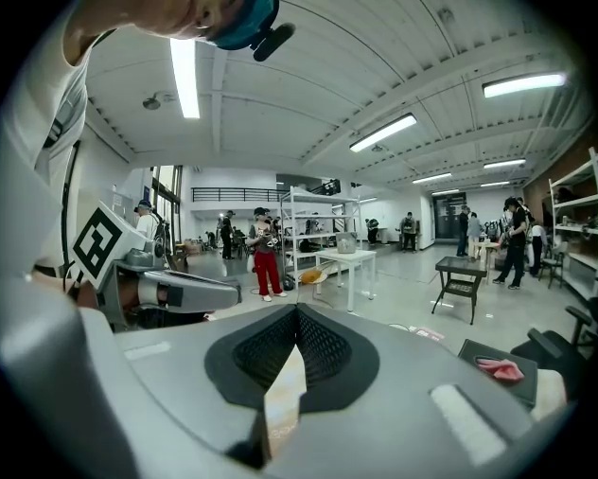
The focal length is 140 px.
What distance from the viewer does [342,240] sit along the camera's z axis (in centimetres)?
211.8

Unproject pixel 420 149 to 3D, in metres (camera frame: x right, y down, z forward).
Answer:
(2.762, -2.026, 2.307)

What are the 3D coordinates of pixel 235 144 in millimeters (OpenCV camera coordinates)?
(-1263, -1877, 2361)

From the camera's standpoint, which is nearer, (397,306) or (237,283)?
(397,306)

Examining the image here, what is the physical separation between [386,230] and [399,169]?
2582mm

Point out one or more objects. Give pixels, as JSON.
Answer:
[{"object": "black box", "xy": [499, 369]}]

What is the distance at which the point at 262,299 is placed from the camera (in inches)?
92.08

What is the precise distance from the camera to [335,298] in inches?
86.33

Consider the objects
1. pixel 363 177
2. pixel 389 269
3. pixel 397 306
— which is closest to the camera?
pixel 397 306

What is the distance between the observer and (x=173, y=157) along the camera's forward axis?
6.681 feet

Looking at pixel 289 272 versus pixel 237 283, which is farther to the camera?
pixel 289 272

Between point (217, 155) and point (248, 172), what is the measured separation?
15.752ft

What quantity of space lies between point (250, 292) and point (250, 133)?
2968mm

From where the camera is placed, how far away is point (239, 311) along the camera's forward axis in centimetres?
193.9

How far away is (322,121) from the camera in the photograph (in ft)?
6.277

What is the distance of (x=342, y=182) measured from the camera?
4090 millimetres

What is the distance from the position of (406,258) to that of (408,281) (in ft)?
6.372

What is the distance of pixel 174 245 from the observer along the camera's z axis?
195.33 inches
